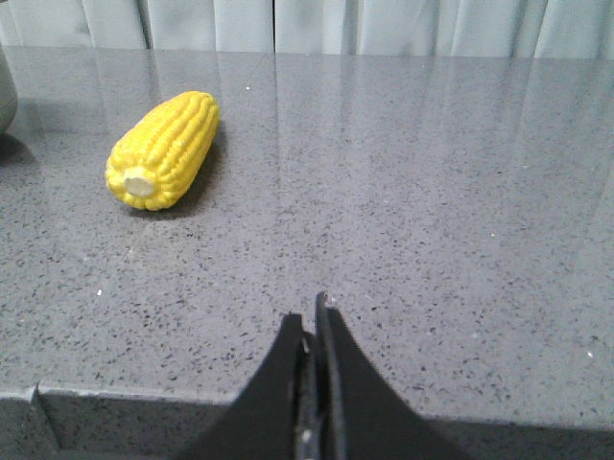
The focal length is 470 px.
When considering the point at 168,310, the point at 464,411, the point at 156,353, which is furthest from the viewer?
the point at 168,310

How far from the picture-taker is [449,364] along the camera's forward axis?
200mm

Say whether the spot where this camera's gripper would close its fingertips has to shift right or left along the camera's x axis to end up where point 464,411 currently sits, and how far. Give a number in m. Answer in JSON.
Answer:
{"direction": "right", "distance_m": 0.058}

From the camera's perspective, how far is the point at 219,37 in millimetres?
734

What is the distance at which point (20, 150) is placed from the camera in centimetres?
39.3

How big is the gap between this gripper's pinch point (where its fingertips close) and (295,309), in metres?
0.11

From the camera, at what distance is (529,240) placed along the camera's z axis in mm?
282

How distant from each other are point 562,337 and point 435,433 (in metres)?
0.18

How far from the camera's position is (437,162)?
379 mm

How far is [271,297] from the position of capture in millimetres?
237

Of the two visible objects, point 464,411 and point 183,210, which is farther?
point 183,210

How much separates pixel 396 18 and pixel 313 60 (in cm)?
13.9

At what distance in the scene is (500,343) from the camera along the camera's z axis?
211 millimetres

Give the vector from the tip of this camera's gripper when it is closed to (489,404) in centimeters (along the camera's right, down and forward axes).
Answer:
(6.8, 4.0, 6.7)

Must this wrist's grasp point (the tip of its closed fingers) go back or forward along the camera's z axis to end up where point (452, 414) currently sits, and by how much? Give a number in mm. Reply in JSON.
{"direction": "forward", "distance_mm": 63}

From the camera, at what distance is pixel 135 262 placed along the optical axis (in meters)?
0.26

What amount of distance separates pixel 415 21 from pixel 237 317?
2.015 feet

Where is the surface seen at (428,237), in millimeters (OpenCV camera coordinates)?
(75, 11, 284)

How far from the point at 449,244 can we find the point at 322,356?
0.663 ft

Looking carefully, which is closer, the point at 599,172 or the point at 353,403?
the point at 353,403

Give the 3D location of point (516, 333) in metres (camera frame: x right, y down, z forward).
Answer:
(0.097, 0.052, 0.216)

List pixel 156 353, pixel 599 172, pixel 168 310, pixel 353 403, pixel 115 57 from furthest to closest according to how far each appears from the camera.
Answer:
pixel 115 57 > pixel 599 172 > pixel 168 310 > pixel 156 353 > pixel 353 403

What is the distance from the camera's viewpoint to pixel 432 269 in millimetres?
256

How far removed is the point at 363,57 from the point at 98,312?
59.9cm

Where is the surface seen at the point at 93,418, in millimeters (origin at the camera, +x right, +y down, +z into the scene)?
(-84, 80, 191)

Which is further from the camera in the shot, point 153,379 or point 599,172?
point 599,172

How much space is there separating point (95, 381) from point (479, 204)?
0.25 metres
